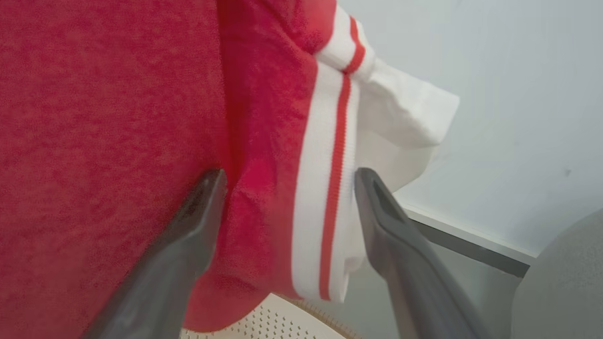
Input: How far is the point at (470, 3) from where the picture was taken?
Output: Approximately 45.8 centimetres.
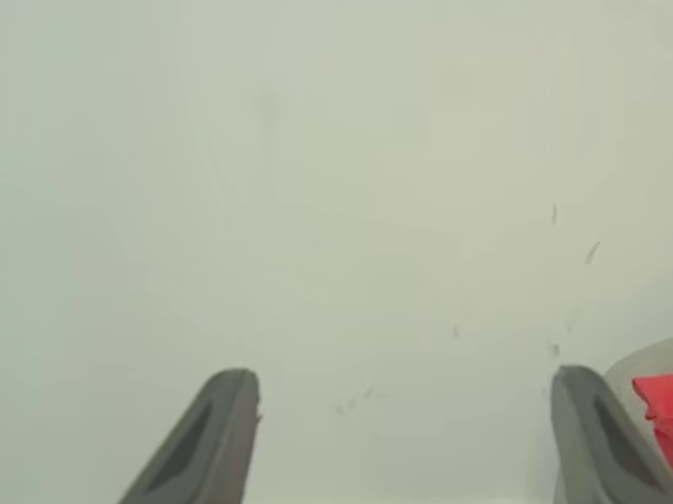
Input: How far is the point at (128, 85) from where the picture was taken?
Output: Approximately 64.1 centimetres.
